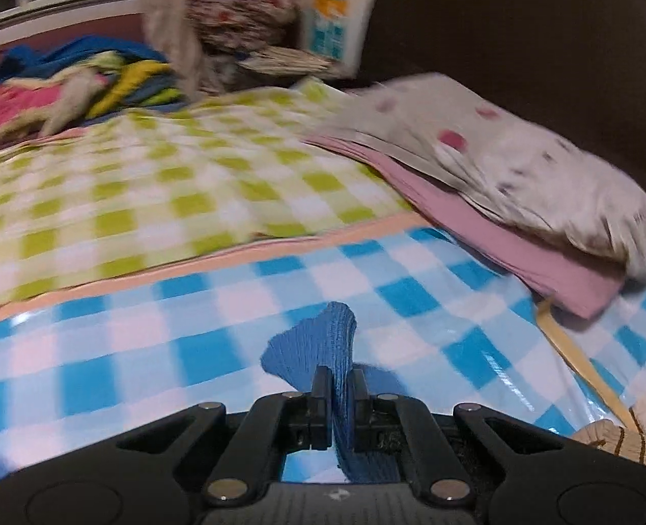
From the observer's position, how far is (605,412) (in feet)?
0.895

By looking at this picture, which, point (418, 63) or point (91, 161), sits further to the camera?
point (418, 63)

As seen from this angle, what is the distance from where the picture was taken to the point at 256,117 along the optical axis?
876 mm

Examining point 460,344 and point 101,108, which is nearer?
point 460,344

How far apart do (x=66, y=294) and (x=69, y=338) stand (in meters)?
0.067

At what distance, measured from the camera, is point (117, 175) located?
56.8cm

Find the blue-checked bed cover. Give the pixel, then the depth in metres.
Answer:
[141, 337], 0.316 metres

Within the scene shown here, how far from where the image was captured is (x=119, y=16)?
1.350 meters

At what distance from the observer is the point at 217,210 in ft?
1.638

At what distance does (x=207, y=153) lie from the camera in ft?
2.120

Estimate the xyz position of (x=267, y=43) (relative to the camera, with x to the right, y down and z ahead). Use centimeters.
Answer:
(-25.6, -99.0, 149.6)

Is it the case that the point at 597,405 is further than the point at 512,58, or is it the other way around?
the point at 512,58

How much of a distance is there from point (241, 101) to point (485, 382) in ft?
3.188

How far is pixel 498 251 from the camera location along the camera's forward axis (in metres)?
0.455

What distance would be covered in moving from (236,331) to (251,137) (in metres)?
0.523

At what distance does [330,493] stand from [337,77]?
137.5 centimetres

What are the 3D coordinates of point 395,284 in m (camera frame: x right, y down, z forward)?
(0.083, 0.025, 0.430)

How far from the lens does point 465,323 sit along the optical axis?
36.8 cm
